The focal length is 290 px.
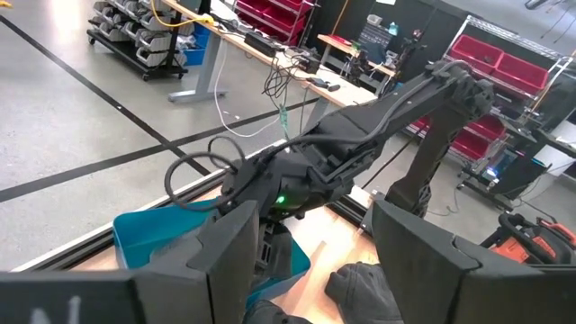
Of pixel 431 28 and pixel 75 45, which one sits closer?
pixel 75 45

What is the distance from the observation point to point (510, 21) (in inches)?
149.03

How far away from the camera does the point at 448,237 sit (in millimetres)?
74

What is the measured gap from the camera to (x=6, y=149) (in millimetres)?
1642

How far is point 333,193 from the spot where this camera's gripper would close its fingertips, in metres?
0.249

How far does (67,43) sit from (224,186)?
3.586 m

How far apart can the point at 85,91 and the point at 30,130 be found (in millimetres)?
683

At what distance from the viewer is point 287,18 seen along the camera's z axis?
15.734 feet

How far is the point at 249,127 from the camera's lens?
2.940 meters

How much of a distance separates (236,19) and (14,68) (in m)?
1.803

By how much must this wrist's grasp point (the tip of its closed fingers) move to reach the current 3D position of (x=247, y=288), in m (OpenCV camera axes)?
(-0.023, 0.019, -0.021)

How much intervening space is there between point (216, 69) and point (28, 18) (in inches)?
81.02

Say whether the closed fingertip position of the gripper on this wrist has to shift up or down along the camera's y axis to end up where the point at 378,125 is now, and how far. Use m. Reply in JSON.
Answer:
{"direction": "up", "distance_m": 0.064}

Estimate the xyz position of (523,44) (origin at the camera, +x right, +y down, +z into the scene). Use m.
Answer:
(3.023, -1.559, 3.738)

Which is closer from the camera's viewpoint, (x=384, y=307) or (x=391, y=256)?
(x=391, y=256)

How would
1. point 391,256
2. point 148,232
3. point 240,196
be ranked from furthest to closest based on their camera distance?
point 148,232 > point 240,196 > point 391,256

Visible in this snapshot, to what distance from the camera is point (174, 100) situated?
278.7 centimetres

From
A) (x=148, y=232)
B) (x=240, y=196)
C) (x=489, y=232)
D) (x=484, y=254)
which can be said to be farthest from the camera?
(x=489, y=232)

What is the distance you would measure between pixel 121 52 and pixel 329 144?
3264 millimetres

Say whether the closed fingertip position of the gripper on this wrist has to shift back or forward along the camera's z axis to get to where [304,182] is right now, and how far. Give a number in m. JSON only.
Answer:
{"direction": "forward", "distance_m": 0.215}

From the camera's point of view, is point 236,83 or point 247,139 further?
point 236,83

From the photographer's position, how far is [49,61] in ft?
8.401

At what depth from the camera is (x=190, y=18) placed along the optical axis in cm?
238.8

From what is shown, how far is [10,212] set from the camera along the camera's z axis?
136.1cm

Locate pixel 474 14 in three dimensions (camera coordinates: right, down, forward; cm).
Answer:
(251.9, -204.8, 393.7)

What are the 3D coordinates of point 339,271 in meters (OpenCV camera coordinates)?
(0.090, 0.195, 0.531)

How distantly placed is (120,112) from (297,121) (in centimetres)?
176.0
